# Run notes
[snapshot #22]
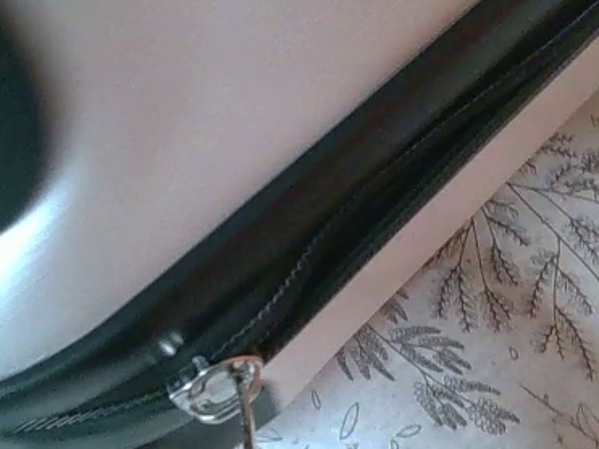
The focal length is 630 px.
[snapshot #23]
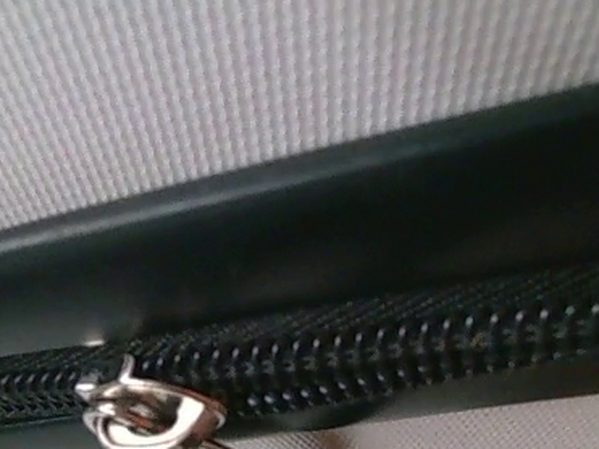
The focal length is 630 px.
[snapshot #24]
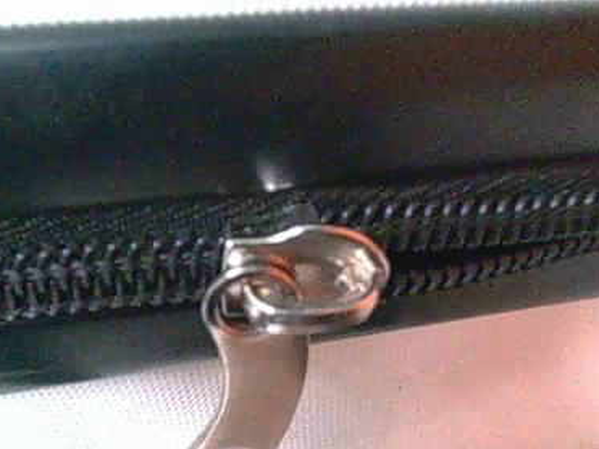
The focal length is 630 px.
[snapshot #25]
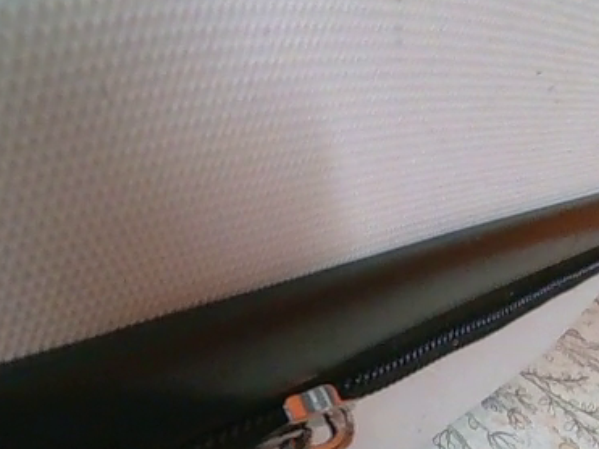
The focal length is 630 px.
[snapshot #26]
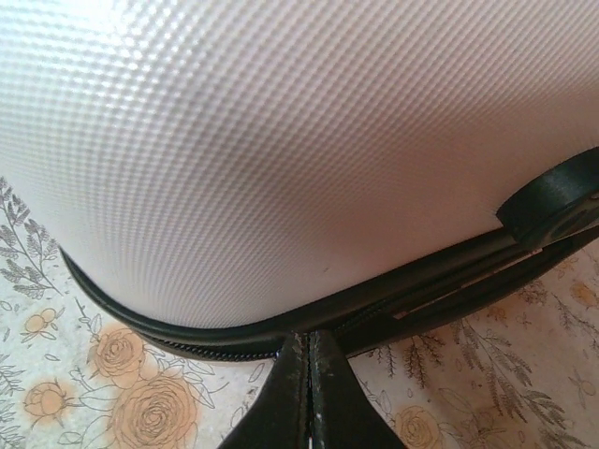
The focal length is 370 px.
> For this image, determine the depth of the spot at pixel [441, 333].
Approx. 23.0 centimeters
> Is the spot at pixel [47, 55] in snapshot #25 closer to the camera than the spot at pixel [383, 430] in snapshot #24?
Yes
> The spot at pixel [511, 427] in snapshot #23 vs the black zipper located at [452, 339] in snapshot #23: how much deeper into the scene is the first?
Approx. 2.5 centimeters
